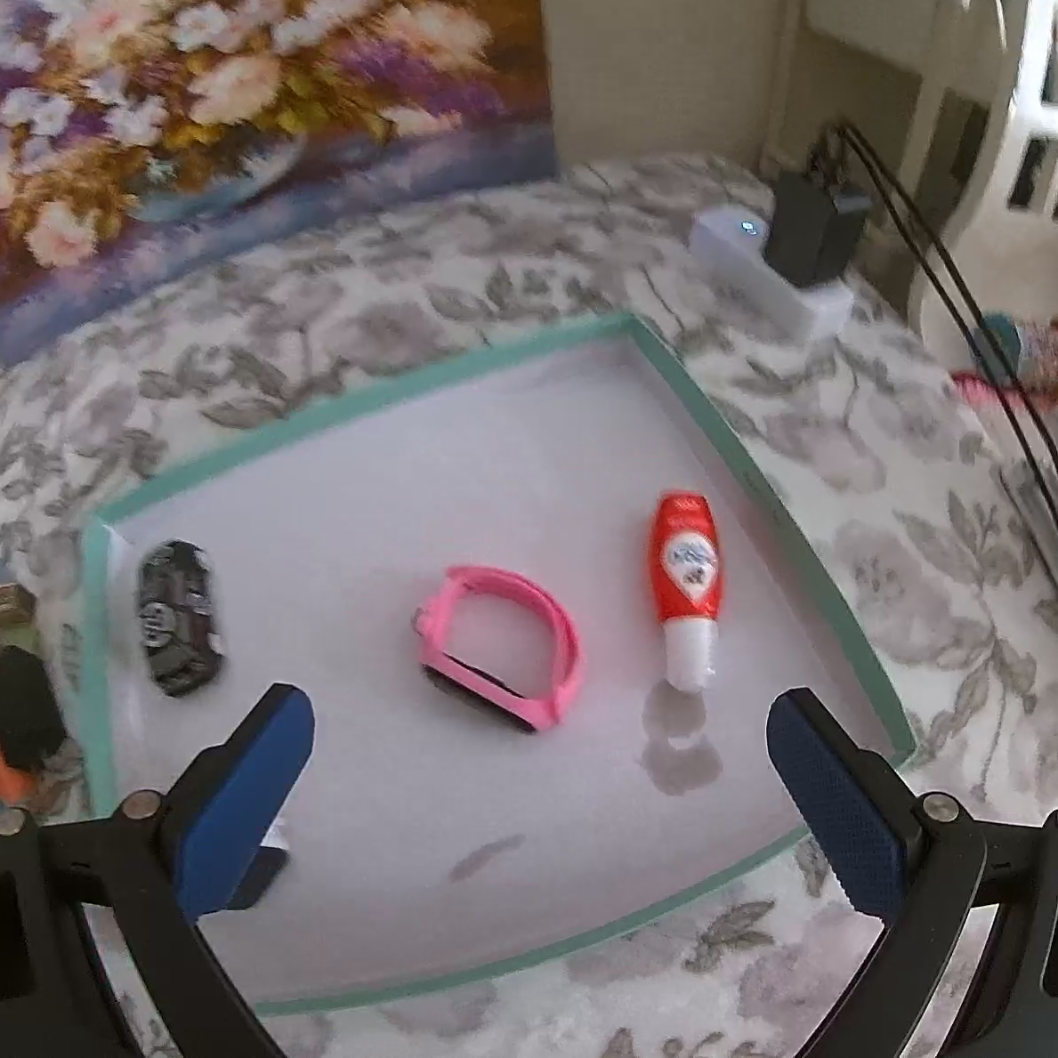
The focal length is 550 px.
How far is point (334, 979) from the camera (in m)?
0.138
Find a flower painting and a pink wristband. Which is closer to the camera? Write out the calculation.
Flower painting: pixel (380, 76), depth: about 29.6 cm
Pink wristband: pixel (537, 714), depth: about 17.1 cm
Comparison: 17.1 < 29.6
Closer: pink wristband
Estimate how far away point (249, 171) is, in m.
0.325
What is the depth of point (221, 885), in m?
0.062
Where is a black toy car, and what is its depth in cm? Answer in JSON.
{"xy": [177, 633], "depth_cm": 18.0}
